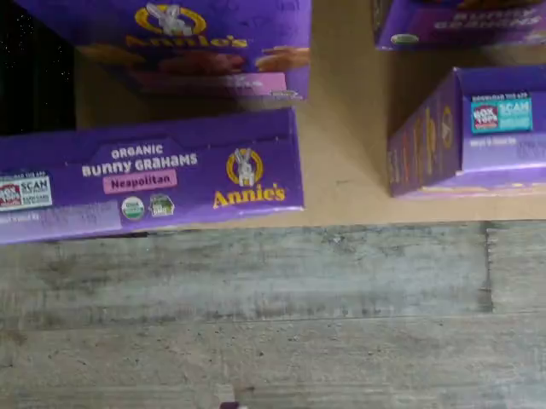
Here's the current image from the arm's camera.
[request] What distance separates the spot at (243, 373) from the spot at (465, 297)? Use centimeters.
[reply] 21.7 centimeters
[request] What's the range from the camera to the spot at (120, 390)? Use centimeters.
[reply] 49.3 centimeters
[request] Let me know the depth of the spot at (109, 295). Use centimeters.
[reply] 49.8 centimeters
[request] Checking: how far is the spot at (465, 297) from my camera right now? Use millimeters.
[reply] 474 millimeters
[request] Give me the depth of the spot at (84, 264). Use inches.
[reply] 19.8 inches
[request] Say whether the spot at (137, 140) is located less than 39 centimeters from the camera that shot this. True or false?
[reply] True
